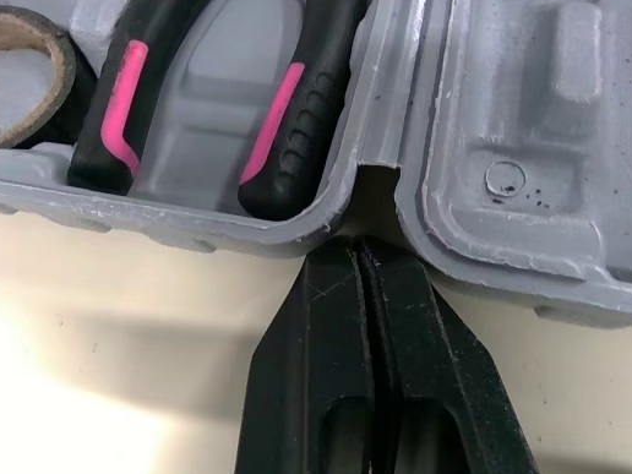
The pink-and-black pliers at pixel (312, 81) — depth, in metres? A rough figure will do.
0.09 m, roughly.
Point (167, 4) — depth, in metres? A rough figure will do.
0.10 m, roughly.
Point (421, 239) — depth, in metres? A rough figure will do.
0.08 m, roughly.
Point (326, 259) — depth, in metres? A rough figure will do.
0.08 m, roughly.
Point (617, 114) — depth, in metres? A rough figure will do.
0.09 m, roughly.
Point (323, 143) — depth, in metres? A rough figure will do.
0.09 m, roughly.
